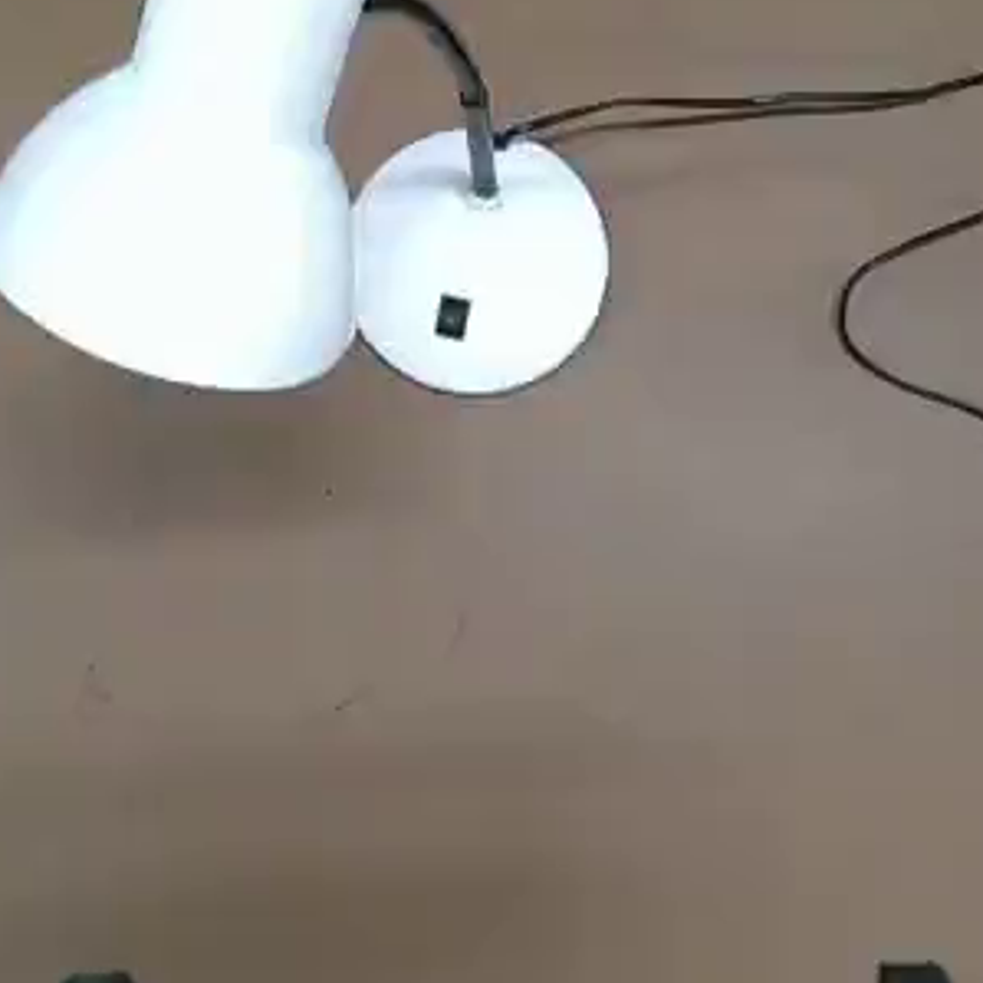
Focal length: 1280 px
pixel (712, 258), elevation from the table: 0.000 metres
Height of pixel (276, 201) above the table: 0.322 metres
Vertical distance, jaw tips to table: 0.512 metres
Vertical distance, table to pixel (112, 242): 0.336 metres
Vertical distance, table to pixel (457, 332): 0.028 metres
